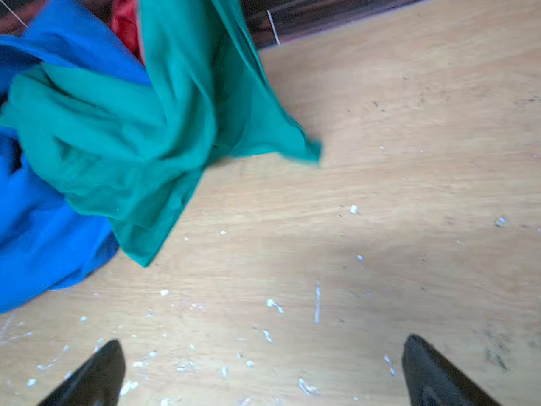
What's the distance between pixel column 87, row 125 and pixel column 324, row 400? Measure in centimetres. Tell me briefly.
It's about 32.4 centimetres.
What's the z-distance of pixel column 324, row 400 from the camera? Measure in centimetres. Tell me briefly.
Its depth is about 20.2 centimetres.
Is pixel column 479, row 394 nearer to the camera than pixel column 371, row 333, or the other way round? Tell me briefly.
Pixel column 479, row 394, by the look of it.
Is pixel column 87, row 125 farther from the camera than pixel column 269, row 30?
No.
